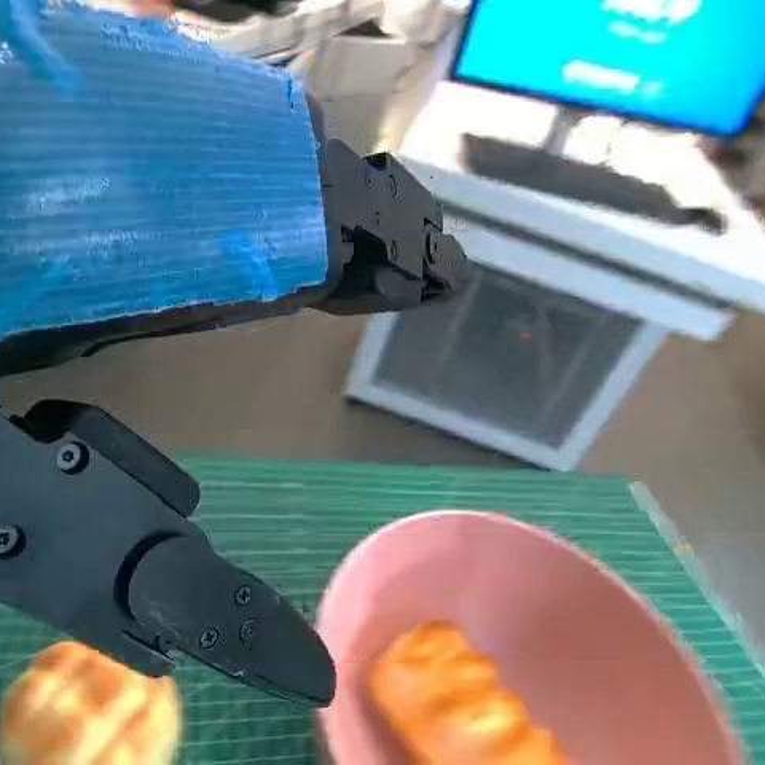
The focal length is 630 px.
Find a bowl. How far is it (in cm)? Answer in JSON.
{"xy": [615, 639], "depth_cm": 33.6}
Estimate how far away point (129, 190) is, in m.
0.062
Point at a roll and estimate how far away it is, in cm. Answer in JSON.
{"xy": [464, 708], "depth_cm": 30.4}
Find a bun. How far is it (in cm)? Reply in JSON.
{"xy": [86, 711], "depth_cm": 26.1}
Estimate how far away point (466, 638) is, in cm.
36.3
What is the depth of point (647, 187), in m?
1.113
